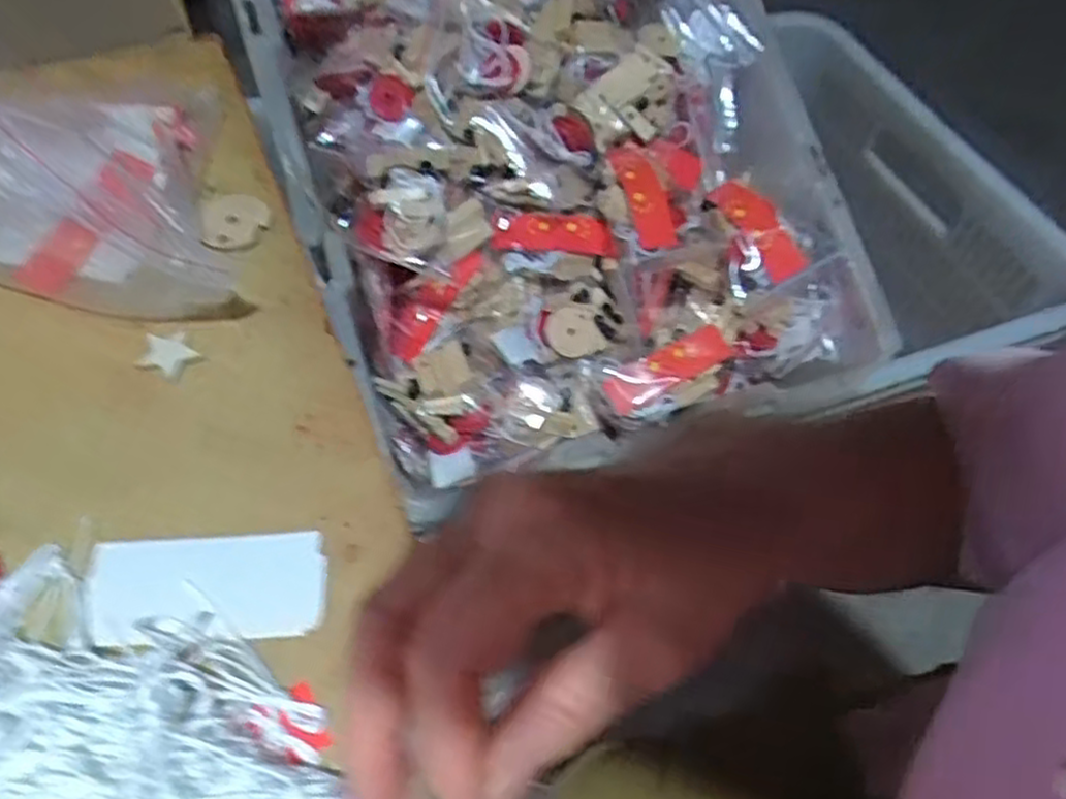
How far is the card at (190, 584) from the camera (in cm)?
31.7
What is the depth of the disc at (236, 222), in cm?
42.4
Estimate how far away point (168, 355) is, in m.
0.37
